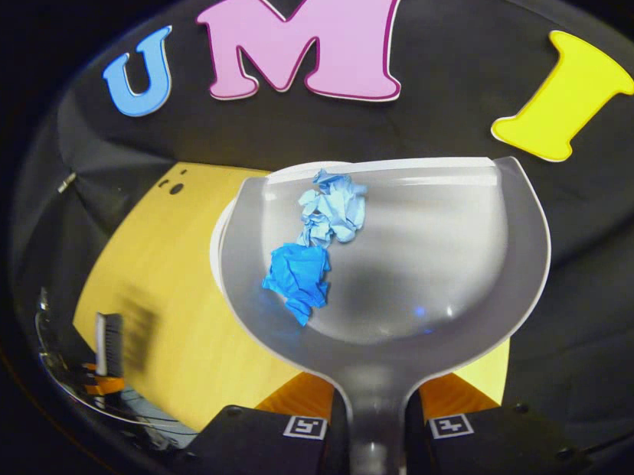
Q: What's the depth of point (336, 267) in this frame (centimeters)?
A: 14
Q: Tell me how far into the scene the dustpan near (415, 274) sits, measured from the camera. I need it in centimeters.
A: 13
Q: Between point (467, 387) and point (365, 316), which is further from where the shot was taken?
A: point (365, 316)
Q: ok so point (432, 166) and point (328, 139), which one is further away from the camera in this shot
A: point (328, 139)
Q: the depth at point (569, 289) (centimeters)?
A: 37
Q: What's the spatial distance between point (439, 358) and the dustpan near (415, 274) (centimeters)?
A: 5
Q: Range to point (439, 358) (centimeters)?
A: 9
